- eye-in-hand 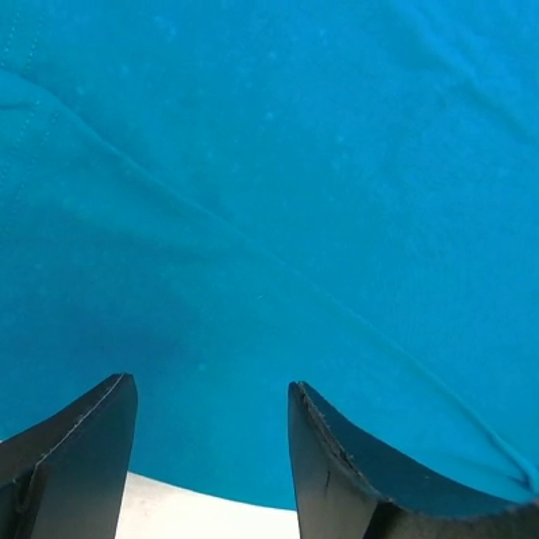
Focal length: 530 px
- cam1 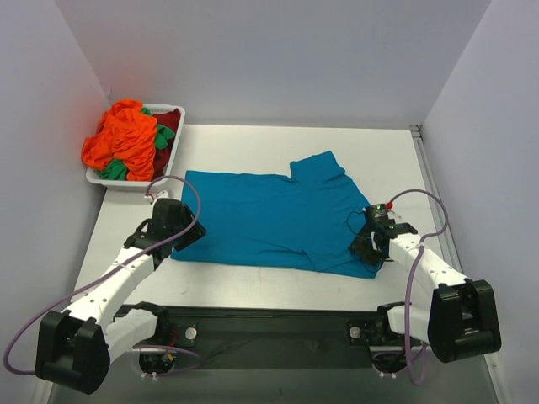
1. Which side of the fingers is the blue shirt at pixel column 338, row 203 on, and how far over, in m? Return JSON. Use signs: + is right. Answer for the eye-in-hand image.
{"right_m": 0.053}
